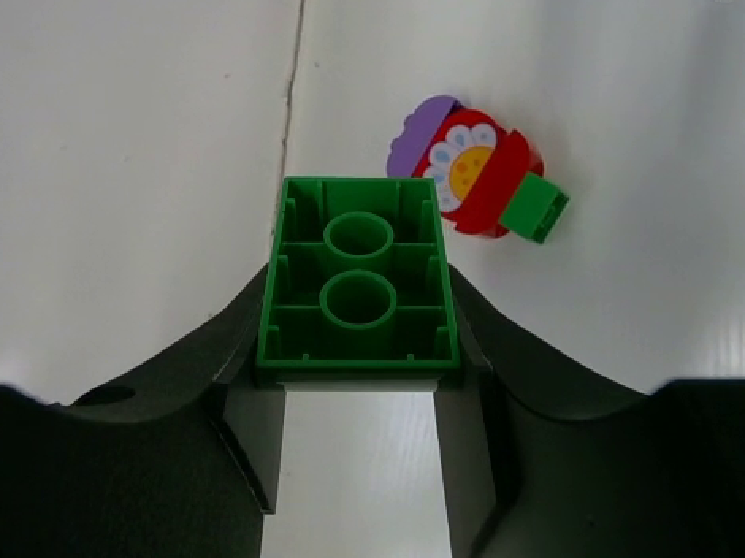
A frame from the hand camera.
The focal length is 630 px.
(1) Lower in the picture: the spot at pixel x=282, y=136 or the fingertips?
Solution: the fingertips
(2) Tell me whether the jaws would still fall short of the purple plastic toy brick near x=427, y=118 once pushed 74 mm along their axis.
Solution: yes
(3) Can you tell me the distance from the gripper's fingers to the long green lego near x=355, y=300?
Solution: 1.4 in
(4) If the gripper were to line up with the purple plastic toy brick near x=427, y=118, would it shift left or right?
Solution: right
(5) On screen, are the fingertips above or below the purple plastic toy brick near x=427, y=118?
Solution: below
